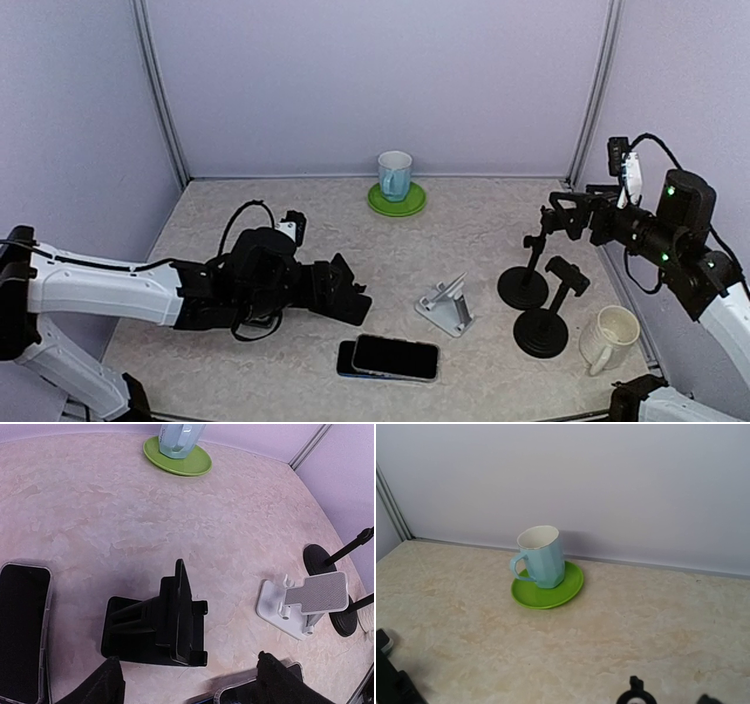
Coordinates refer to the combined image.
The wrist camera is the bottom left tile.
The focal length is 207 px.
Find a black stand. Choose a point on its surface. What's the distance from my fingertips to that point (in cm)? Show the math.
Where the fingertips would meet: pixel (190, 666), depth ~ 9.4 cm
Black stand: pixel (170, 625), depth ~ 12.7 cm
Forward = object depth - fingertip depth = 12.7 - 9.4 = 3.3 cm
Right of the fingertips ~ -1.2 cm
Down from the fingertips ~ -1.2 cm
Total distance = sqrt(forward**2 + right**2 + down**2) = sqrt(3.3**2 + (-1.2)**2 + (-1.2)**2) = 3.7 cm
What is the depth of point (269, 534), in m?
0.38
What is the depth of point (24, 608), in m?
0.16
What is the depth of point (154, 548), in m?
0.28
